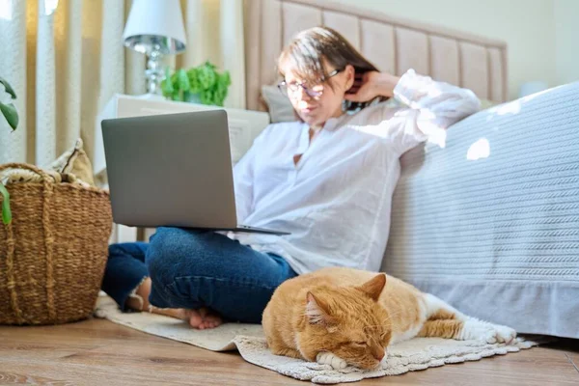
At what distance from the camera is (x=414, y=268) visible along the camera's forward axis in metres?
1.50

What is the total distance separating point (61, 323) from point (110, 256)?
1.07 ft

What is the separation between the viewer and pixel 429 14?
3178 mm

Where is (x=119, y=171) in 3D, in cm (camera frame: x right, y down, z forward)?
(-40, -5, 133)

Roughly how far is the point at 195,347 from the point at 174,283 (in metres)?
0.18

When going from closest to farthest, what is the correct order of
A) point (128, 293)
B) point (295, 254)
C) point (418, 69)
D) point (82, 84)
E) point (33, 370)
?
point (33, 370) < point (295, 254) < point (128, 293) < point (82, 84) < point (418, 69)

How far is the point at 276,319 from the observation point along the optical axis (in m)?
1.03

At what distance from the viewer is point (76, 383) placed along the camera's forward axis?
81cm

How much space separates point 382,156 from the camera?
60.4 inches

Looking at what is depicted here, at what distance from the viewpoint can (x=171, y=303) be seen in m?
1.36

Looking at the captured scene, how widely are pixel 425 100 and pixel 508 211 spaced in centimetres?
40

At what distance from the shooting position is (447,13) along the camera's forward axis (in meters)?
3.23

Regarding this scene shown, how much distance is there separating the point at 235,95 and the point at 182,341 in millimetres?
1470

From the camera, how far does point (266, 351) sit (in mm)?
1058

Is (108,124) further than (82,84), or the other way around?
(82,84)

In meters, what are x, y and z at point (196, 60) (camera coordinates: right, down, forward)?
(-0.41, -0.58, 2.48)

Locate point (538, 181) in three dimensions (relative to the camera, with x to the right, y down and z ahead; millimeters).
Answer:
(515, -23, 1168)

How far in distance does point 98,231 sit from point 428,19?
7.63ft

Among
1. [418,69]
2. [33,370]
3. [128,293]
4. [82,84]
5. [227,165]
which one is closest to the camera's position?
[33,370]

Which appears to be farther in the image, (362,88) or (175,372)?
(362,88)

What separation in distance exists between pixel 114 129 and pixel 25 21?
45.0 inches

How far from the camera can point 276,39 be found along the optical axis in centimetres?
258
